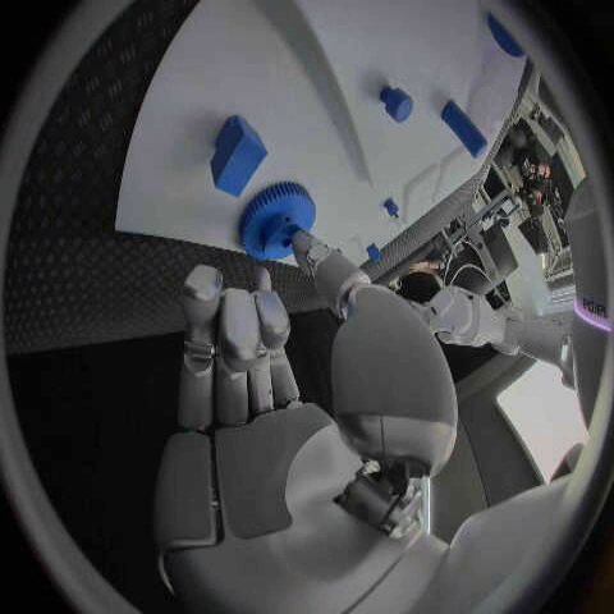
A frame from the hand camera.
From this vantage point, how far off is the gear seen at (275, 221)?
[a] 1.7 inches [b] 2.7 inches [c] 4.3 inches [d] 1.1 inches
c
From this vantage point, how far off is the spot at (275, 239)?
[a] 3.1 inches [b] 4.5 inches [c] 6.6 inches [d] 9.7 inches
b
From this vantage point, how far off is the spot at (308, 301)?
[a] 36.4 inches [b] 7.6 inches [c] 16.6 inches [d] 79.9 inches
c
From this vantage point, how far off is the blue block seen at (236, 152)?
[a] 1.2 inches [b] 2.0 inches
b
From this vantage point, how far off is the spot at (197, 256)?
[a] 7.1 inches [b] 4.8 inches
b
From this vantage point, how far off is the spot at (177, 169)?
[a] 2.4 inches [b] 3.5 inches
a
